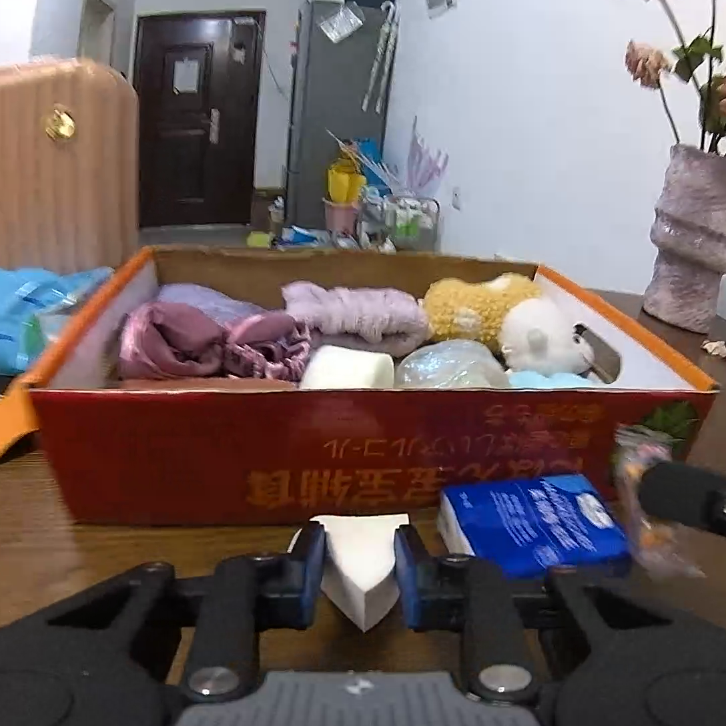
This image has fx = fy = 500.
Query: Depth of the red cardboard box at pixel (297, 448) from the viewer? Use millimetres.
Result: Close to 186 millimetres.
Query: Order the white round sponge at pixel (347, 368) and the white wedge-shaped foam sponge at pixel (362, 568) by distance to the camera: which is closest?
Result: Should be the white wedge-shaped foam sponge.
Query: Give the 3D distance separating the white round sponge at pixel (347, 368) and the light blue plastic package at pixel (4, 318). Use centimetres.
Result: Close to 25.3 centimetres.
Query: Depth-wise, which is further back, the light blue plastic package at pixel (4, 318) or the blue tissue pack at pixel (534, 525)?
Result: The light blue plastic package.
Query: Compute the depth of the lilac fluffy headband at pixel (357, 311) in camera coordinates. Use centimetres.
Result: I'd say 33.2 centimetres.
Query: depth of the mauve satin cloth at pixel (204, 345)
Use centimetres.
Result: Around 25.7 centimetres.
